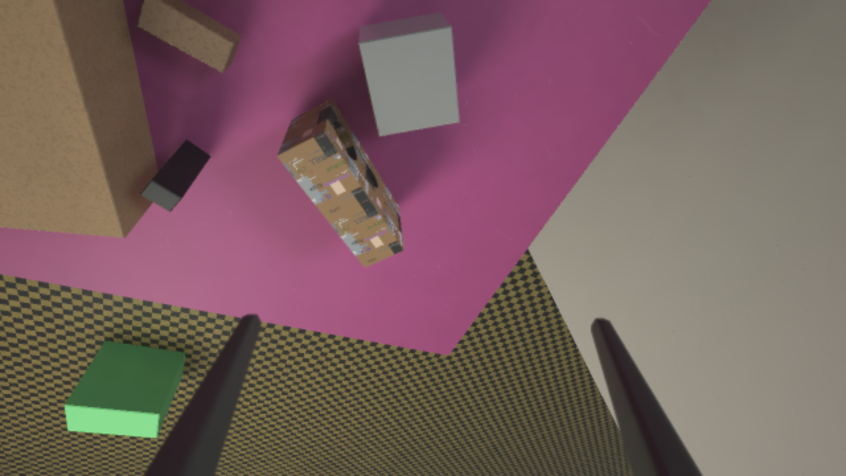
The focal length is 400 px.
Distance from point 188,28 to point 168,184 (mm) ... 108 mm
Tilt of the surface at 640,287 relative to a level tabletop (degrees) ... 90 degrees
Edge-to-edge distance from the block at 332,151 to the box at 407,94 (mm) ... 29 mm
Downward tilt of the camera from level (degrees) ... 52 degrees
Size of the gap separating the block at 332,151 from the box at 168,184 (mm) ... 80 mm
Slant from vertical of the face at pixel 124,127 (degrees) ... 0 degrees
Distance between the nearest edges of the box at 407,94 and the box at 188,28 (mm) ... 87 mm
